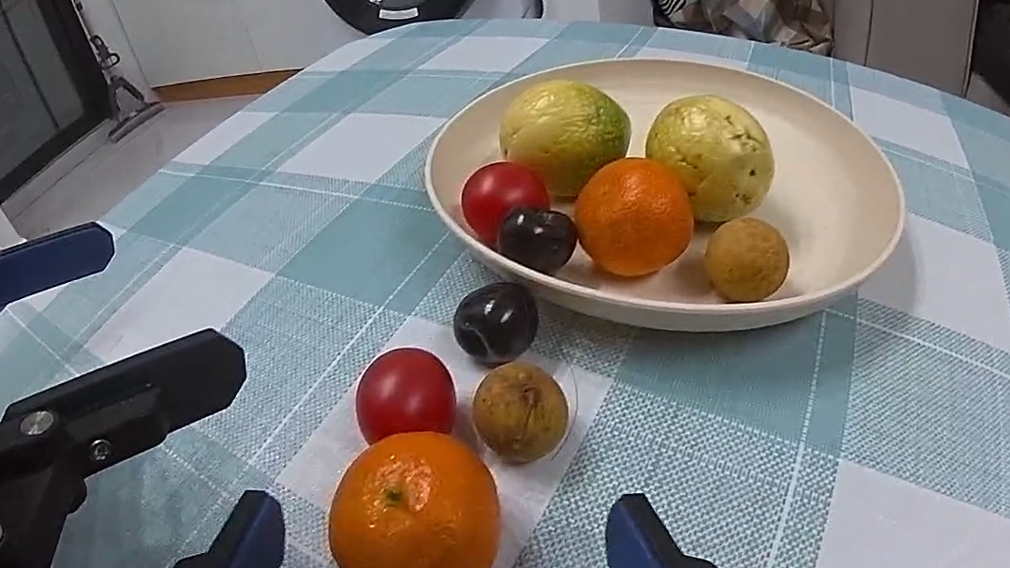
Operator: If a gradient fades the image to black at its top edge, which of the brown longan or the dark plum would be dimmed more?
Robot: the dark plum
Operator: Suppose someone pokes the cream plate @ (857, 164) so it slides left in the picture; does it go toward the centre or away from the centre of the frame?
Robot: toward the centre
